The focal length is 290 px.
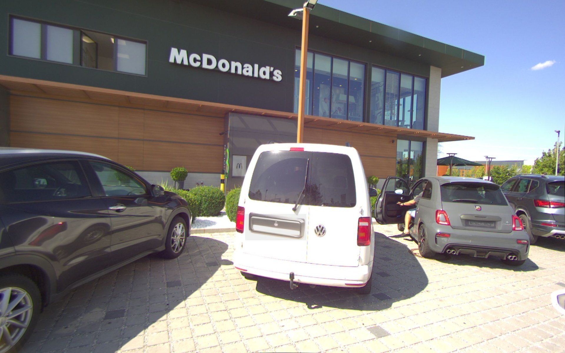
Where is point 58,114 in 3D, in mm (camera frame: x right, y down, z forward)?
(-9051, -2474, 11598)

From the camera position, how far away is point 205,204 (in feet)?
26.1

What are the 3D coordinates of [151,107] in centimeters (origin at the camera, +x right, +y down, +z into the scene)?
(-595, -307, 1298)

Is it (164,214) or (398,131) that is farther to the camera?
(398,131)

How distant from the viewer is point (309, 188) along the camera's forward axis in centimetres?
319

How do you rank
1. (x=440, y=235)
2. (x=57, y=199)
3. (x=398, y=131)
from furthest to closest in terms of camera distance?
(x=398, y=131) > (x=440, y=235) > (x=57, y=199)

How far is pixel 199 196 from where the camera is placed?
25.9 feet

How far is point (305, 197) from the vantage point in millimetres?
3153

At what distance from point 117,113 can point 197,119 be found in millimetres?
3337

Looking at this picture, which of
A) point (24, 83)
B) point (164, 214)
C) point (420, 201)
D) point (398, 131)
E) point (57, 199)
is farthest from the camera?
point (398, 131)

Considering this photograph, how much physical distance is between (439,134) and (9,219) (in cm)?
2186

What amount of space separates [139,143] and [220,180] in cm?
388

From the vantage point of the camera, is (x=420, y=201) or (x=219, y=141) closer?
(x=420, y=201)

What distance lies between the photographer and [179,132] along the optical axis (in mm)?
13506

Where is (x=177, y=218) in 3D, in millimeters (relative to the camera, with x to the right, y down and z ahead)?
(-1718, 619, 4656)

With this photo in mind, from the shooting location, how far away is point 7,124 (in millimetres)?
10918

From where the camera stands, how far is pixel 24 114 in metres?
11.2

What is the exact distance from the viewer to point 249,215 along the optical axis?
3.39m

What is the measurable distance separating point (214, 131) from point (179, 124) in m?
1.65

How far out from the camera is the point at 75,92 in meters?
11.5

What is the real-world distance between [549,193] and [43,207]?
870 cm

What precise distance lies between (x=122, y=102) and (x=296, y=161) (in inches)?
474

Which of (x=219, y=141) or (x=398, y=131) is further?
(x=398, y=131)
